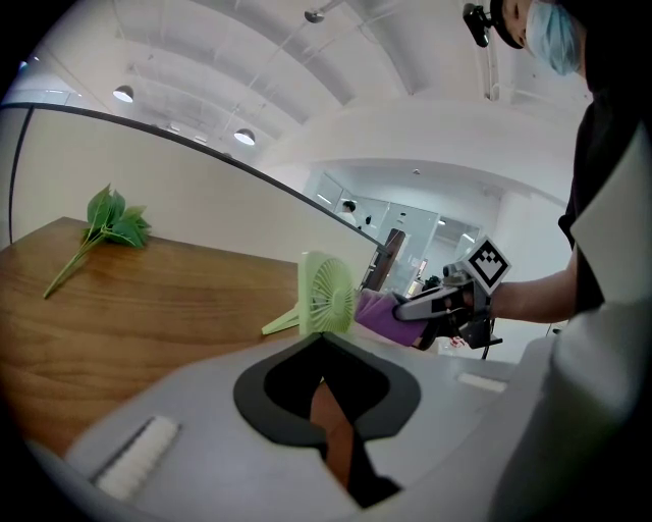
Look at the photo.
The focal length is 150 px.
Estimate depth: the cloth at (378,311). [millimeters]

It's roughly 221 mm from the lens.

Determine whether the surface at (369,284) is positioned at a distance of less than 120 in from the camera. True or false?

true

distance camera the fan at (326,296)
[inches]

Depth: 7.6 in.

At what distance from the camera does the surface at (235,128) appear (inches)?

Roughly 140.5 in from the viewpoint.

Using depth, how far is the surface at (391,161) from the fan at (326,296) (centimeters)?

~237.6 cm

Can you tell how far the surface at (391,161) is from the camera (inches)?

72.6 in from the camera.

